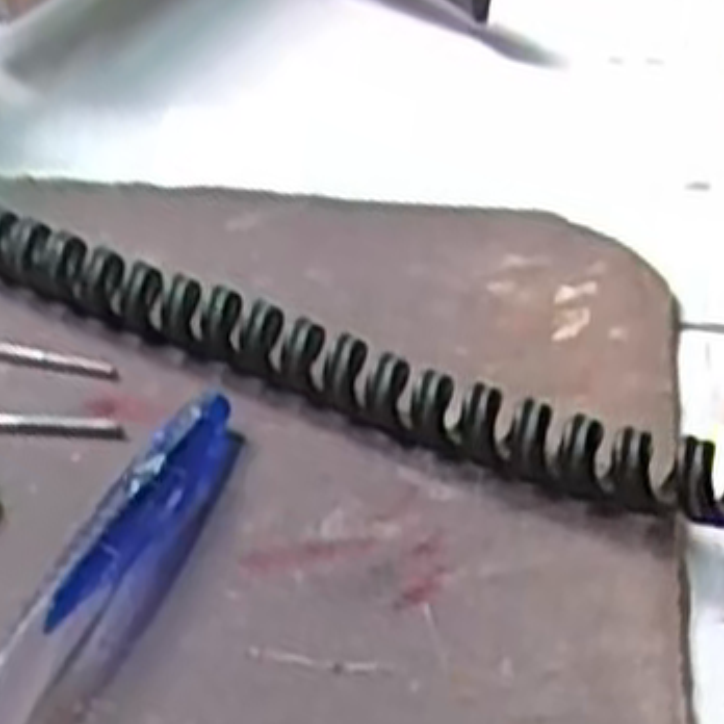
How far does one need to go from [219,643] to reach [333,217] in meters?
0.14

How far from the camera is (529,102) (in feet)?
1.56

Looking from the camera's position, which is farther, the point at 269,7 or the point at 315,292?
the point at 269,7

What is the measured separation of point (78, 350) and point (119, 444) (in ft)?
0.11

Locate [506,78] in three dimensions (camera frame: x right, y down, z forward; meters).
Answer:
(0.039, -0.077, 0.467)

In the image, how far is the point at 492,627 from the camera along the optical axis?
0.26 m

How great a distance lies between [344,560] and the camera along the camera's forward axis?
277 millimetres

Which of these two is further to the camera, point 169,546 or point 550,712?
point 169,546

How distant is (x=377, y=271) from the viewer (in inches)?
14.03

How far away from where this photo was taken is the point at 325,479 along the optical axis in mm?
295

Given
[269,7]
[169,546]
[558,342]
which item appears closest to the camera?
[169,546]

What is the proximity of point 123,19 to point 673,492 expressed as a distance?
12.63 inches

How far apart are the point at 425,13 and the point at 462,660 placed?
26.0 centimetres

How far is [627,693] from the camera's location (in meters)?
0.25

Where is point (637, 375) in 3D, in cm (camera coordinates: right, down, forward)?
(5.2, 0.3, 32.0)

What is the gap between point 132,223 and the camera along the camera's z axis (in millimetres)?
373

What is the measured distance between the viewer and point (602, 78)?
46.2cm

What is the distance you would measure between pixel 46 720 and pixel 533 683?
75 mm

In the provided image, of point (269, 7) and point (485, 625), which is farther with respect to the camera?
point (269, 7)

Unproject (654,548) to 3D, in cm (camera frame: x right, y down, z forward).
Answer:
(4.9, 3.1, 27.8)

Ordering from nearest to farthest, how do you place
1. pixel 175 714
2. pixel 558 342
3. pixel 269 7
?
pixel 175 714 → pixel 558 342 → pixel 269 7

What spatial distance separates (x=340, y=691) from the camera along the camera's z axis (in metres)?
0.25

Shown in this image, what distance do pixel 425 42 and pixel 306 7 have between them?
0.159 feet
